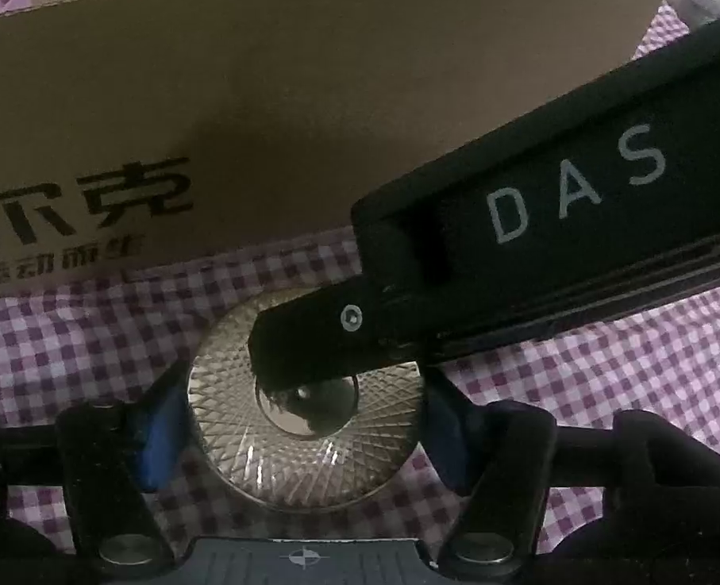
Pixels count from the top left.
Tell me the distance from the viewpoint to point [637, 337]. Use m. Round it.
Point [637, 337] sits about 0.24 metres away.
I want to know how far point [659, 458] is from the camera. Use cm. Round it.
It's about 9 centimetres away.
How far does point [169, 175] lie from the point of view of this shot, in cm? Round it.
Its depth is about 16 centimetres.
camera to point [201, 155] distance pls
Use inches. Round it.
The depth is 6 inches.
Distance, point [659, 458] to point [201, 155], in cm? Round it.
Looks like 13 centimetres.
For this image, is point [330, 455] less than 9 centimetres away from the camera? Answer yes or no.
No.
